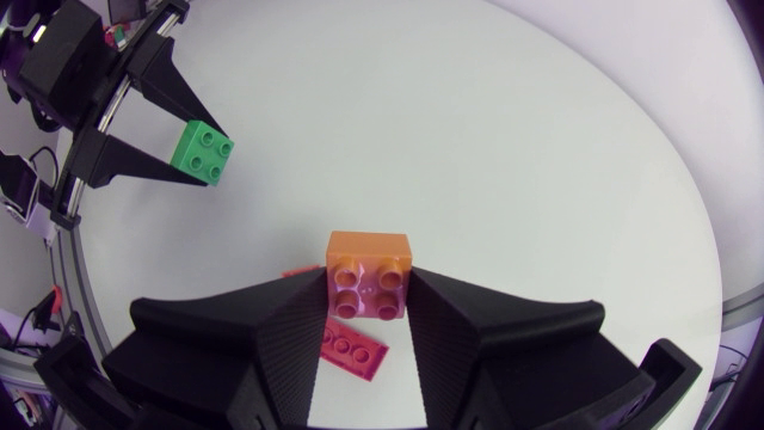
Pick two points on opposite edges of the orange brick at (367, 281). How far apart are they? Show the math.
Real span ≈ 3.4 cm
Edge pixels: (366, 317), (369, 233)
Span in the image = √((369 − 366)² + (317 − 233)²) = 84 px
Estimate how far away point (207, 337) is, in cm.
3.7
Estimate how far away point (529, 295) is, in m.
0.200
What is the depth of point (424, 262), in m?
0.217
